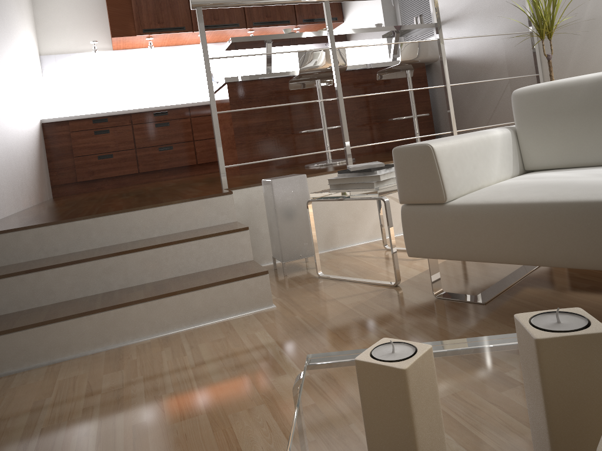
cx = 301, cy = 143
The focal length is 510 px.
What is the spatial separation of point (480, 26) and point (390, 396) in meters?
3.93

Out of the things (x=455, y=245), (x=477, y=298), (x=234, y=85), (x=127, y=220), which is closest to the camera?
(x=455, y=245)

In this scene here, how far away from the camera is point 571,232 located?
1395mm

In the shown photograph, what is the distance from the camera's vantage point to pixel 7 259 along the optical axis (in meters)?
2.21

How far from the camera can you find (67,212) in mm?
2711

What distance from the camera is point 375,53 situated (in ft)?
18.8

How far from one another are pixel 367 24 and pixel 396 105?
5.12ft

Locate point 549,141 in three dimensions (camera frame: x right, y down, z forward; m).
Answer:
(0.97, -0.01, 2.00)

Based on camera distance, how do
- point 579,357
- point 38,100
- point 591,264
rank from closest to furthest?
point 579,357 < point 591,264 < point 38,100

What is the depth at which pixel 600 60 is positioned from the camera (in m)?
3.11

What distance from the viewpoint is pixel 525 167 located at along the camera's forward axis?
2.07 meters

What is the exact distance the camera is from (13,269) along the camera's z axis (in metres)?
2.07

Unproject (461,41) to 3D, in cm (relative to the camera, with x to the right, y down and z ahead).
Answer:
(134, -85, 431)

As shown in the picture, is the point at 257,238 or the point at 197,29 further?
the point at 197,29

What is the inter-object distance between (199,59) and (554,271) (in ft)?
16.8

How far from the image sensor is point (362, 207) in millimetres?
3037

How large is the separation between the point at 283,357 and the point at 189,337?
18.0 inches

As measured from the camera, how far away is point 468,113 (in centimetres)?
435

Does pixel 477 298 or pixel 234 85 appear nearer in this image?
pixel 477 298

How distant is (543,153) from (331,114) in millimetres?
2482

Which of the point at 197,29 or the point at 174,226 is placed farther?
the point at 197,29

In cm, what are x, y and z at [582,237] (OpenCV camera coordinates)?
(75, 25, 138)

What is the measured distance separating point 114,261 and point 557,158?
1.81 m
